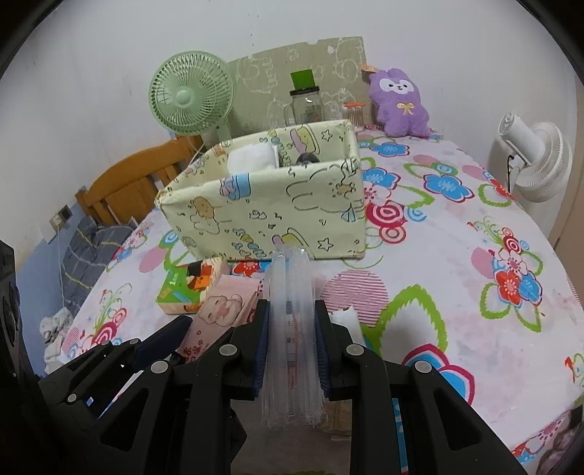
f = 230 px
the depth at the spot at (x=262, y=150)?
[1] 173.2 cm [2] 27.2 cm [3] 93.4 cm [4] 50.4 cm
2
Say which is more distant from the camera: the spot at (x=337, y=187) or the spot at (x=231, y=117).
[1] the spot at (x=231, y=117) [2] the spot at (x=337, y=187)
1
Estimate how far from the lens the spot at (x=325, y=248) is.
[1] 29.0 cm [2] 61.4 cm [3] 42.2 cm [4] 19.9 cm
4
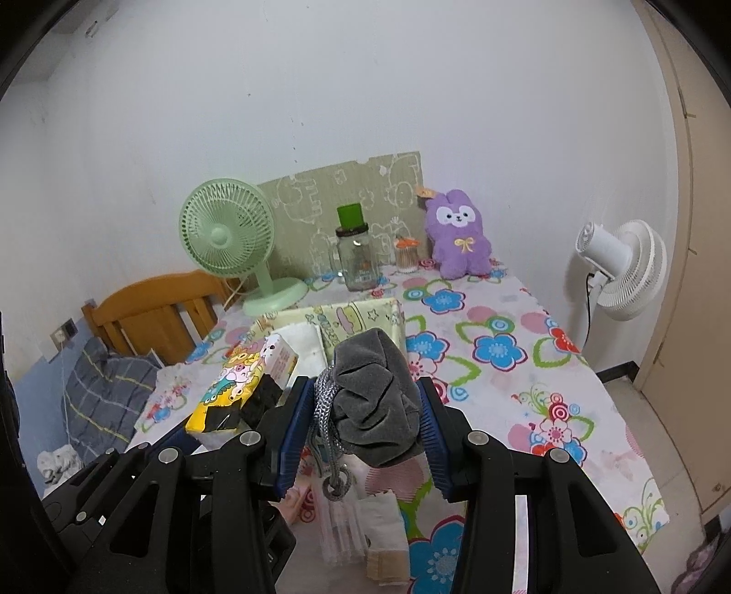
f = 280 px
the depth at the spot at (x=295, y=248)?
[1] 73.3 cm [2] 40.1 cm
1
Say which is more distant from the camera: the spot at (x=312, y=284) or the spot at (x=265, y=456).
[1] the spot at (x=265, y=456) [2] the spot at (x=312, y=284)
2
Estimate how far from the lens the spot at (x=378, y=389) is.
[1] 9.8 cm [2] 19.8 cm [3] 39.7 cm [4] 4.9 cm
1
